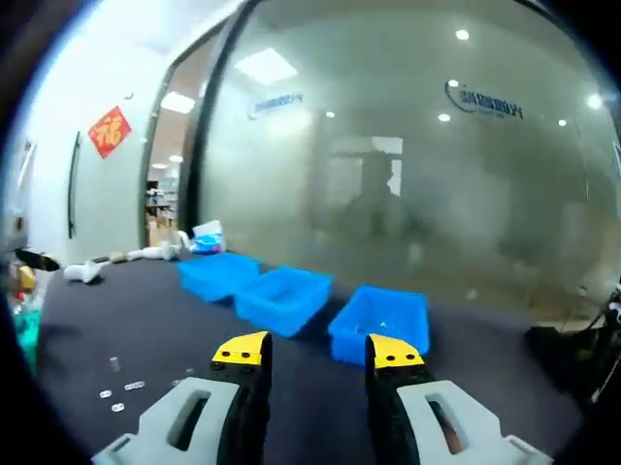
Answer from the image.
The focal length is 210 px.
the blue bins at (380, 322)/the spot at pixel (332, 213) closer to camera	blue bins at (380, 322)
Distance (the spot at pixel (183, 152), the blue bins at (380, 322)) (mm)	1005
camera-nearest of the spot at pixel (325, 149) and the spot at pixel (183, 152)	spot at pixel (325, 149)
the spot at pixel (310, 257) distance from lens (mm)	583
